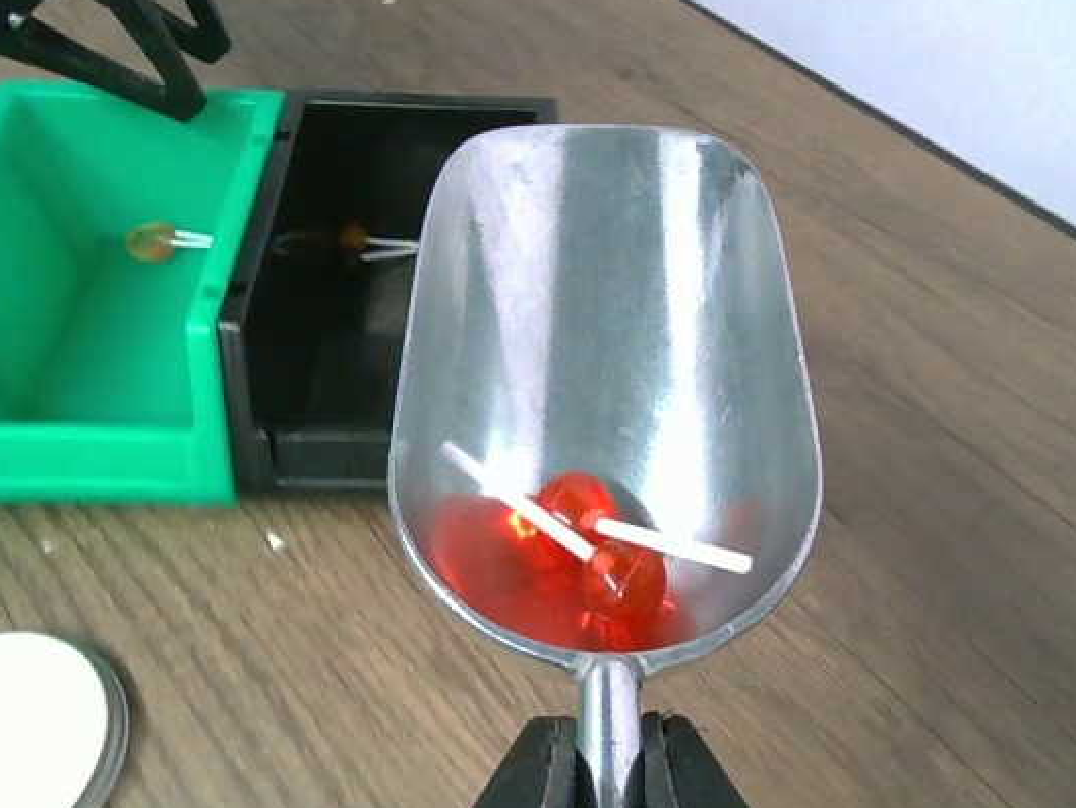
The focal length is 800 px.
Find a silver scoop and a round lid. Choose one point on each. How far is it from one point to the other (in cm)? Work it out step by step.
Silver scoop: pixel (605, 332), depth ≈ 13.3 cm
Round lid: pixel (35, 701), depth ≈ 26.9 cm
Difference in the image plane ≈ 21.8 cm
Depth difference = 26.9 − 13.3 = 13.6 cm
Distance = √(difference in the image plane² + depth difference²) = √(21.8² + 13.6²) = 25.7 cm
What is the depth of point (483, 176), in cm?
13.6
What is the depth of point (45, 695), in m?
0.271
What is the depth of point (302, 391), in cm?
34.5
